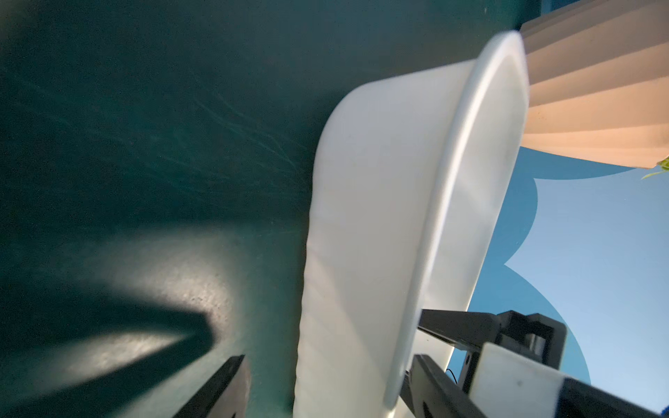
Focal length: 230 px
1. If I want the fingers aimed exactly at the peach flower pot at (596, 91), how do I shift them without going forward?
287mm right, 91mm up.
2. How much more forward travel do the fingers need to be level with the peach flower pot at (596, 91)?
~221mm.
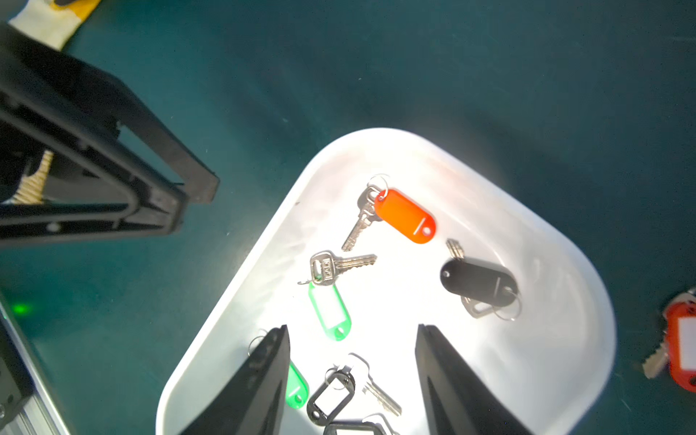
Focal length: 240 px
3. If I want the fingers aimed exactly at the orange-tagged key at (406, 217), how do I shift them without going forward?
39mm right, 5mm up.
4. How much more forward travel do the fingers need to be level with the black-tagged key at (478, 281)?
~68mm.
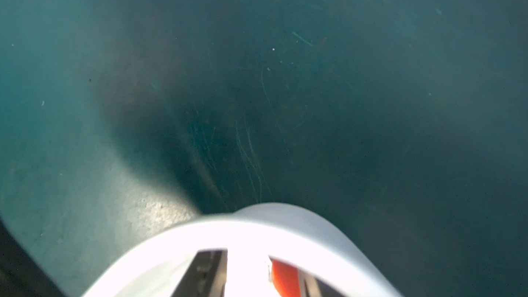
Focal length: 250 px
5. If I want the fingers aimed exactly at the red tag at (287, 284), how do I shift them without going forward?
7mm right, 12mm down.
